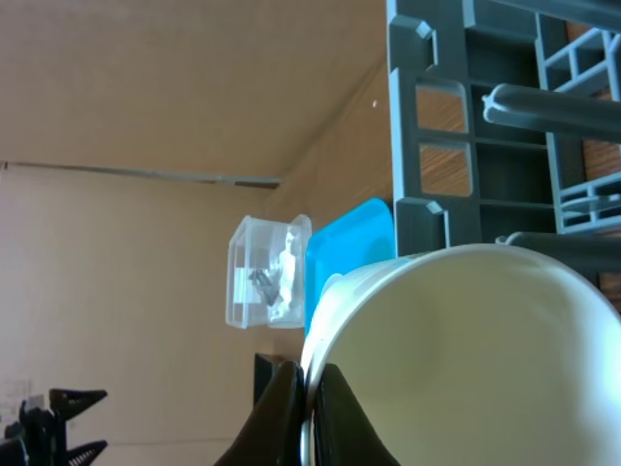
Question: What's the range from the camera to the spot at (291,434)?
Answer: 2.6 inches.

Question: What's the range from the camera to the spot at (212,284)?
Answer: 43.7 inches.

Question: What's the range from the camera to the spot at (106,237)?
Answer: 41.7 inches.

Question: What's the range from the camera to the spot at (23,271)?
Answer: 39.9 inches.

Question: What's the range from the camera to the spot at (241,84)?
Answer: 21.1 inches.

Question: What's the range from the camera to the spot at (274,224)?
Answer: 30.3 inches.

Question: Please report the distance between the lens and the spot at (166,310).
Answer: 42.3 inches.

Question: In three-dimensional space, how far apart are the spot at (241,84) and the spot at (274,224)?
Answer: 11.5 inches.

